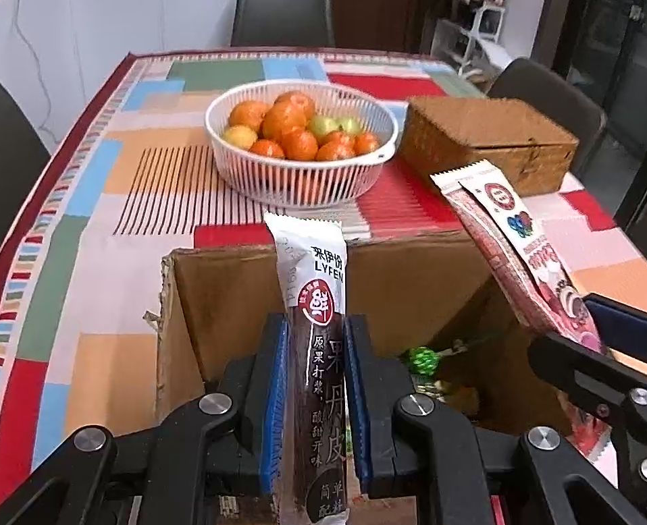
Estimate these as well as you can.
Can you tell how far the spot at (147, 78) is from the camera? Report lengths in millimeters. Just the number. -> 786
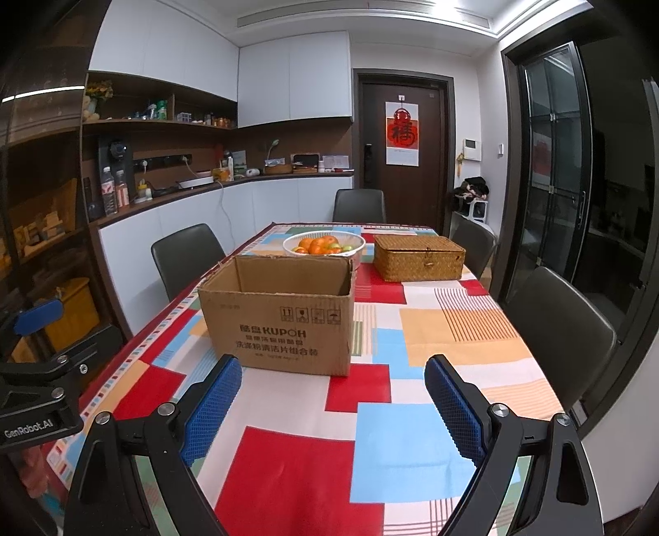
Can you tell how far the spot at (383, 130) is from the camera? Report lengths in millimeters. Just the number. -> 2137
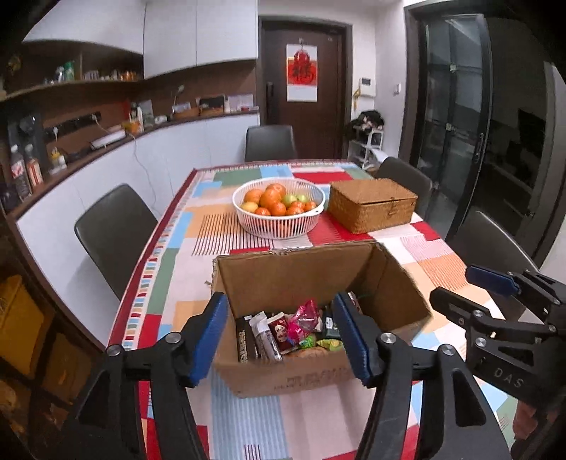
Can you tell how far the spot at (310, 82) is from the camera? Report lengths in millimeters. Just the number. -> 1857
